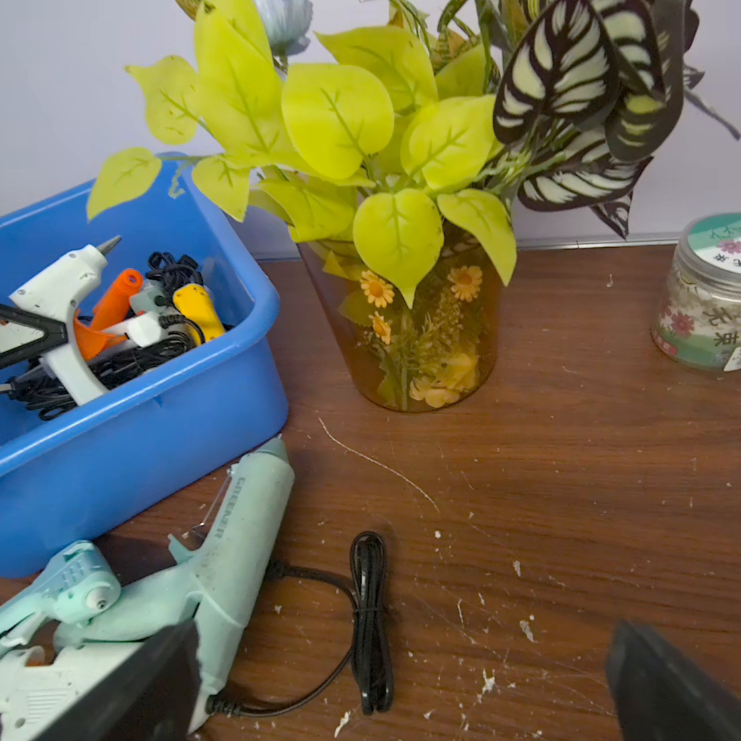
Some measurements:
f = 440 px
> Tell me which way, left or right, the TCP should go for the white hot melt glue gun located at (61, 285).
left
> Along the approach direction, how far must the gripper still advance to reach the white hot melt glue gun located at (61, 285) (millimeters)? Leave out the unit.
282
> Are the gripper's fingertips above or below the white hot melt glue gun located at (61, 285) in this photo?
below
